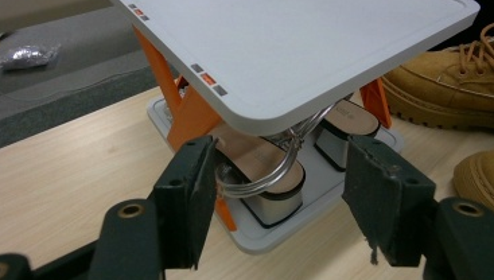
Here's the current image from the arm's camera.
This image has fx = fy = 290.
**Using depth, how far is the spot at pixel <280, 202> from the spot at pixel <251, 225>? Answer in centimeters.**
about 4.2cm

**Please tell me whether the spot at pixel <251, 225> or the spot at pixel <104, 91> is farther from the camera.**
the spot at pixel <104, 91>

**Of the spot at pixel <280, 202> and the spot at pixel <101, 3>, which sits deeper in the scene?**
the spot at pixel <101, 3>

**In terms of distance to the camera, which is greater: the spot at pixel <35, 101> or the spot at pixel <376, 11>?**
the spot at pixel <35, 101>

**Depth estimate for the spot at pixel <91, 276>, please. Answer in centimeters.**
about 5.1cm

